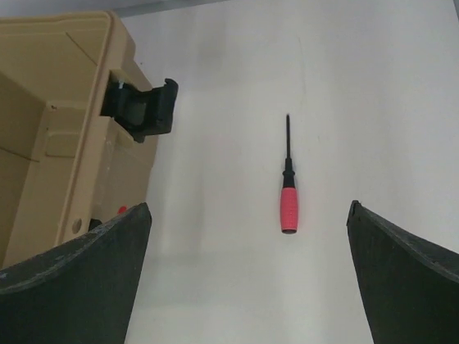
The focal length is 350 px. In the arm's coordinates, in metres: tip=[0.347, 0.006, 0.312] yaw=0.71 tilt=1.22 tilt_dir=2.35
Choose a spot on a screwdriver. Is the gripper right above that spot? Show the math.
Screwdriver: pixel (289, 197)
Spot straight below the gripper: (292, 262)
Offset right in the image ≈ 0.000 m
Offset up in the image ≈ 0.077 m
Image right, in the arm's axes = (cos(yaw), sin(yaw)) = (cos(0.71), sin(0.71)) = (0.758, 0.652)
Image up, in the arm's axes = (-sin(yaw), cos(yaw)) = (-0.652, 0.758)
Move = offset right * image right + offset up * image up = 0.000 * (0.758, 0.652) + 0.077 * (-0.652, 0.758) = (-0.050, 0.058) m
Goal = tip + move = (0.347, 0.006) + (-0.050, 0.058) = (0.297, 0.064) m
Length of the move = sqrt((-0.050)^2 + 0.058^2) = 0.077 m
Lined up (within 0.02 m)? 0.077 >= 0.02, so no
